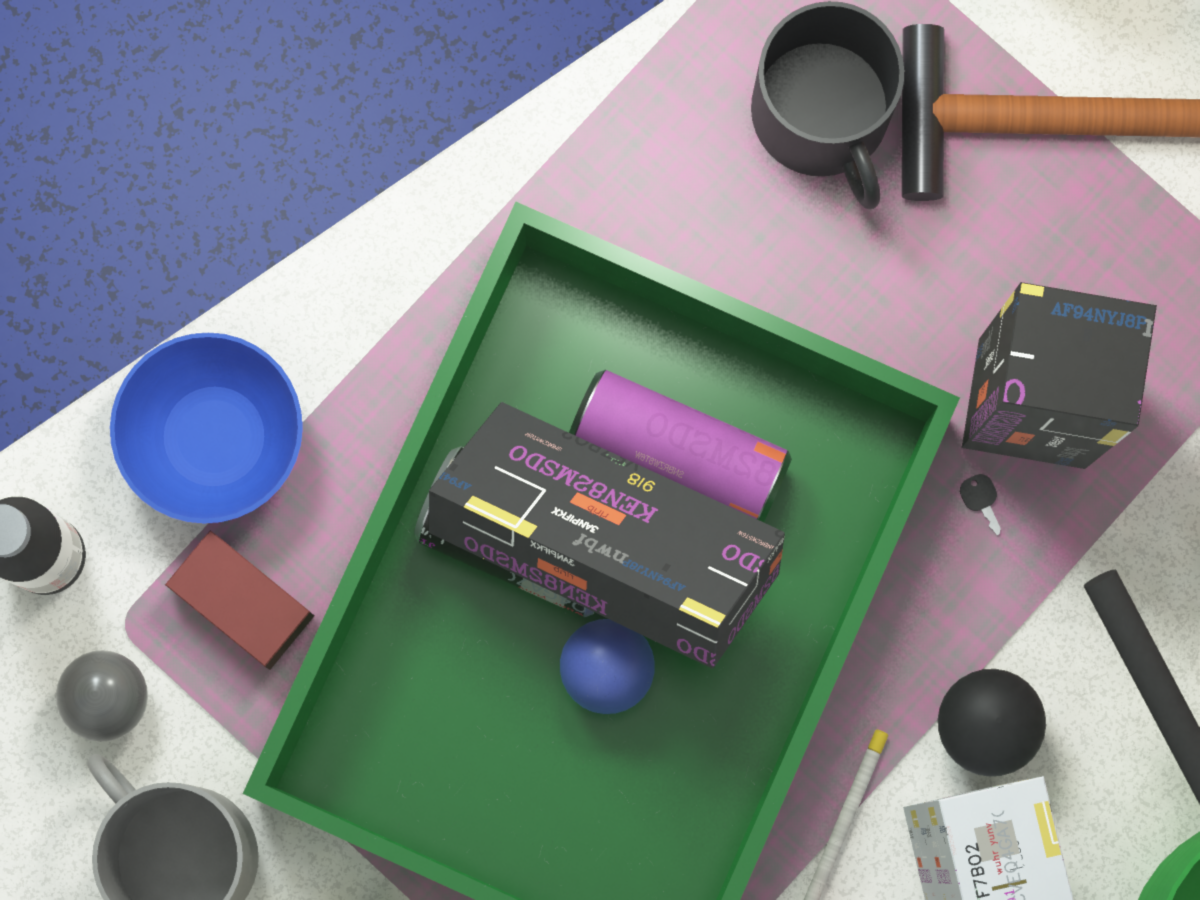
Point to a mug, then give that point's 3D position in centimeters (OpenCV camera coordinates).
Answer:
(170,842), at (-26.9, 24.6, 196.3)

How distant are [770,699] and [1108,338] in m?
0.334

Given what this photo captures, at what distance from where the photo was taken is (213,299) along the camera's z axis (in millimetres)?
2758

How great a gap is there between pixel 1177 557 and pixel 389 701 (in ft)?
1.665

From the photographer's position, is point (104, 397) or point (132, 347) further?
point (132, 347)

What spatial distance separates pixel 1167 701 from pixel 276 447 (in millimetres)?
576

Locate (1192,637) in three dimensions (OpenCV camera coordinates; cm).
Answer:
(37.5, 11.9, 198.6)

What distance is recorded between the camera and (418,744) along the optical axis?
77.59 inches

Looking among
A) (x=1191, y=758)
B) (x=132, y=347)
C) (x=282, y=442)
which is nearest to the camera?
(x=1191, y=758)

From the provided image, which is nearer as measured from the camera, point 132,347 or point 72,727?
point 72,727

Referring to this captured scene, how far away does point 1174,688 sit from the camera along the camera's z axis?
6.079ft

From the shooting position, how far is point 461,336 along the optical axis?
6.339 feet

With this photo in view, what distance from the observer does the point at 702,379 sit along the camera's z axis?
2002mm

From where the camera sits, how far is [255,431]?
1.995 meters

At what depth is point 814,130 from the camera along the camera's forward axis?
2022 mm

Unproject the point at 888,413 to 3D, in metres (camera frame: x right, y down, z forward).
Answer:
(0.184, -0.023, 1.999)

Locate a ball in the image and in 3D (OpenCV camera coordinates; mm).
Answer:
[991,722], at (238, 166, 1910)

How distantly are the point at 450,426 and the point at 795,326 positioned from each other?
233 millimetres

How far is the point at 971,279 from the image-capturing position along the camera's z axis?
2014mm
